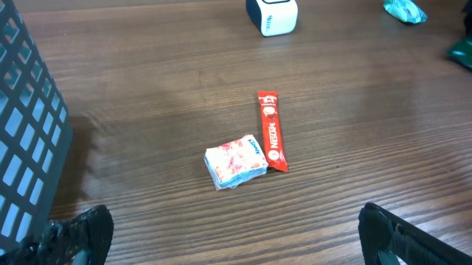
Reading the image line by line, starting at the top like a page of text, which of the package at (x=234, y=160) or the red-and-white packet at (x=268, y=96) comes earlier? the red-and-white packet
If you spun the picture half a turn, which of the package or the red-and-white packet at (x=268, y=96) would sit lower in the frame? the red-and-white packet
